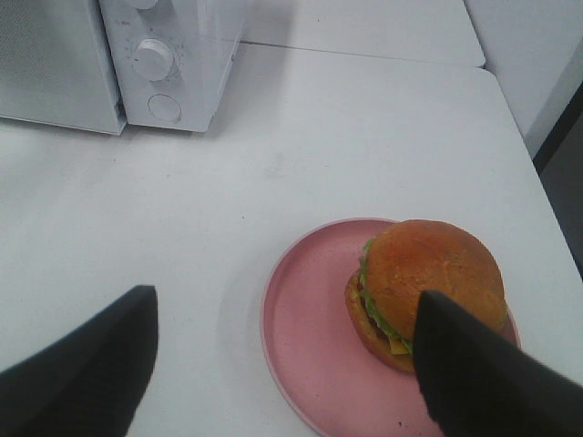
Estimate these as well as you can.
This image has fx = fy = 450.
If the photo were rotated 90 degrees counterclockwise, would the burger appear below or above the round control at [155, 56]? above
To guide a person at the camera from the burger to the round control, do I say go right or left? left
